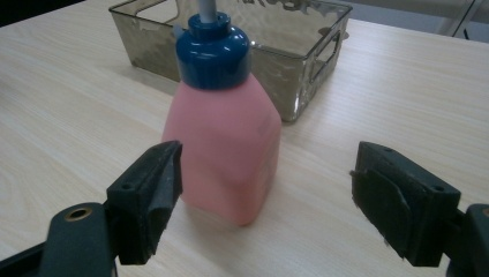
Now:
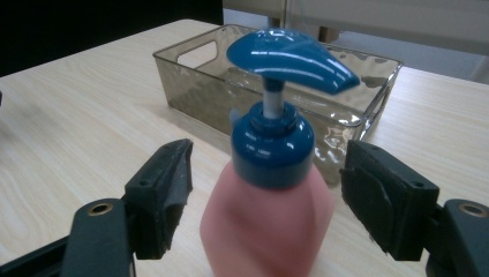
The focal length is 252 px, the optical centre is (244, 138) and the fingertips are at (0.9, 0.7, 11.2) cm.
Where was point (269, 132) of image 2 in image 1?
[206, 34]
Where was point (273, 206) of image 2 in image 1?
[218, 106]
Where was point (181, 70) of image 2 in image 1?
[140, 25]
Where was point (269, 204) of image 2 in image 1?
[214, 106]
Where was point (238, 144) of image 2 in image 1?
[182, 53]
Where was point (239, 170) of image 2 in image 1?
[185, 78]
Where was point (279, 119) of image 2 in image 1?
[214, 22]
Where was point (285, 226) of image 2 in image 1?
[231, 124]
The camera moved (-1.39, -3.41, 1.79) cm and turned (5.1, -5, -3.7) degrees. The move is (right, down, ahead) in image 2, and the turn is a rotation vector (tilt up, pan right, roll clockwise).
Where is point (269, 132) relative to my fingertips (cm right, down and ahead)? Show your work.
Match in image 1: (206, 34)
Lens distortion: small
Without the rotation = (206, 34) rotated by (-5.1, 5, 3.7) degrees = (235, 59)
Disparity in y = 59 - 132 = -73 px
Pixels from centre = 59 - 138 = -79 px
Depth = (focal length · move down - pixels from centre · move ahead) / disparity = (252 · (-3.41) - (-79) · 1.79) / (-73) = (-859.32 - (-141.41)) / (-73) = -717.91 / (-73) = 9.8 cm
Right of the camera = (x - centre x) · depth / focal length = (269 - 244) · 9.8 / 252 = 1.0 cm
Down from the camera = (y - centre y) · depth / focal length = (132 - 138) · 9.8 / 252 = -0.2 cm
From the fingertips = (right, down, depth) - fingertips = (1.0, -0.2, 9.8) - (0.9, 0.7, 11.2) = (0.1, -0.9, -1.4) cm
Between the fingers? maybe
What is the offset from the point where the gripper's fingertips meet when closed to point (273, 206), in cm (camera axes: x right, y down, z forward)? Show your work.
Match in image 1: (218, 106)
Lens distortion: small
Without the rotation = (218, 106) rotated by (-5.1, 5, 3.7) degrees = (242, 128)
Disparity in y = 128 - 206 = -78 px
Pixels from centre = 128 - 138 = -10 px
Depth = (focal length · move down - pixels from centre · move ahead) / disparity = (252 · (-3.41) - (-10) · 1.79) / (-78) = (-859.32 - (-17.9)) / (-78) = -841.42 / (-78) = 10.8 cm
Right of the camera = (x - centre x) · depth / focal length = (273 - 244) · 10.8 / 252 = 1.2 cm
Down from the camera = (y - centre y) · depth / focal length = (206 - 138) · 10.8 / 252 = 2.9 cm
From the fingertips = (right, down, depth) - fingertips = (1.2, 2.9, 10.8) - (0.9, 0.7, 11.2) = (0.3, 2.2, -0.4) cm
Between the fingers? no
